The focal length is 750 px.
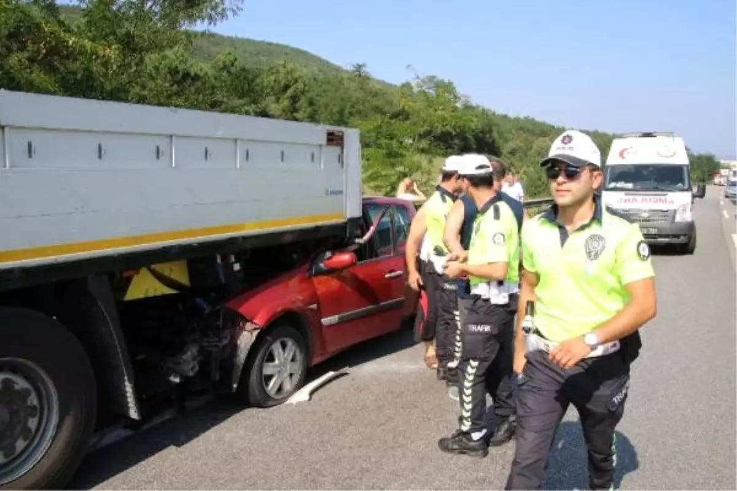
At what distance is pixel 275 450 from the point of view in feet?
14.5

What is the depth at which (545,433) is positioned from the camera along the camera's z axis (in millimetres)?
3039

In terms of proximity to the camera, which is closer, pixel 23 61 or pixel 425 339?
pixel 425 339

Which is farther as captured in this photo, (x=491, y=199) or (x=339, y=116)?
(x=339, y=116)

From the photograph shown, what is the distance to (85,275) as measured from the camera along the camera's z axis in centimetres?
362

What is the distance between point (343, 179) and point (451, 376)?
1724 millimetres

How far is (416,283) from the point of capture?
5.79 m

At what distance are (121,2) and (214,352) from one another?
1160cm

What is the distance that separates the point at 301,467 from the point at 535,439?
1620 millimetres

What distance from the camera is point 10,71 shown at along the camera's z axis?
10156 mm

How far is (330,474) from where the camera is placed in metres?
4.10

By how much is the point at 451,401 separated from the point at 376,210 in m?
2.01

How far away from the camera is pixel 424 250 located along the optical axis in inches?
229

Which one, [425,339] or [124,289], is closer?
[124,289]

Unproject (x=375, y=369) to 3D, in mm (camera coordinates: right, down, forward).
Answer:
(59, 1030, 6207)

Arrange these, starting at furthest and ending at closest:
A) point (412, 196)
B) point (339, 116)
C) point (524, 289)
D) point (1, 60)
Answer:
point (339, 116), point (412, 196), point (1, 60), point (524, 289)

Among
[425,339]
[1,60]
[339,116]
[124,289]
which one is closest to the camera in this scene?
[124,289]

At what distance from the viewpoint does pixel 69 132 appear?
3.46 m

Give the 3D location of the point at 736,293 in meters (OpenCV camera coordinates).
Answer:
(5.08, 0.67, 10.30)

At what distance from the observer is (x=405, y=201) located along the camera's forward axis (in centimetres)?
715

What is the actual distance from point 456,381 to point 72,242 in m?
3.05

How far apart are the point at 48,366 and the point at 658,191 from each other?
13566mm

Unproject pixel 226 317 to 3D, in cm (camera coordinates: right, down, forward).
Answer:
(-93, 47, 487)
